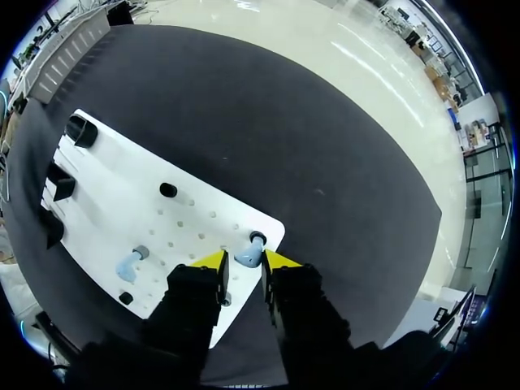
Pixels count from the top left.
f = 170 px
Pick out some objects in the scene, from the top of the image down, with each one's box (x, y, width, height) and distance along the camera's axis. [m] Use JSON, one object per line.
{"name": "white perforated board", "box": [42, 110, 242, 238], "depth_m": 0.125}
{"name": "black cylindrical cap", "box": [159, 183, 18, 15], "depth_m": 0.122}
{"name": "black cylindrical cap", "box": [119, 292, 14, 14], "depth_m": 0.106}

